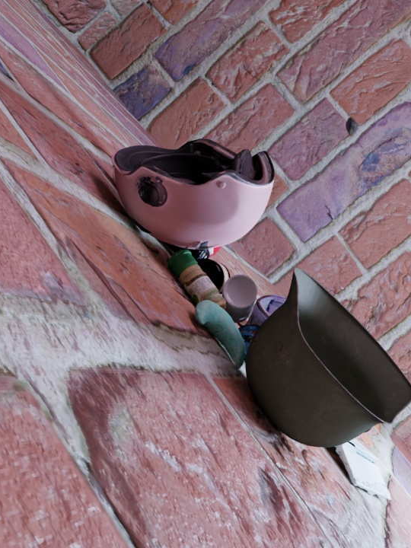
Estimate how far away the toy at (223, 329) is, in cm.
96.5
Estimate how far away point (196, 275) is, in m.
1.03
